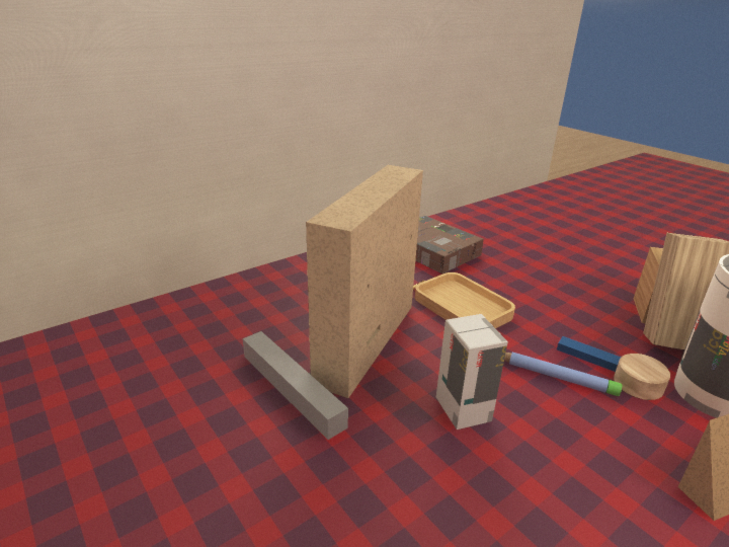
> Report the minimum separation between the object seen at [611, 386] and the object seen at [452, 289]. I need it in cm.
About 4 centimetres.
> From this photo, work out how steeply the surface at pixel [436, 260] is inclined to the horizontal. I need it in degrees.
About 90 deg.
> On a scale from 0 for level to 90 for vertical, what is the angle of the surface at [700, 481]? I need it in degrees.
About 90 deg.
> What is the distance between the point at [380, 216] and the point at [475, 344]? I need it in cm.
About 14 centimetres.
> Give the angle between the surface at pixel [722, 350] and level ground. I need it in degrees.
About 89 deg.
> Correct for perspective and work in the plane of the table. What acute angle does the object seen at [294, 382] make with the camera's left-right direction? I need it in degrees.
About 49 deg.
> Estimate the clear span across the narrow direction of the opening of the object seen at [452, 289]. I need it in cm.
About 7 centimetres.
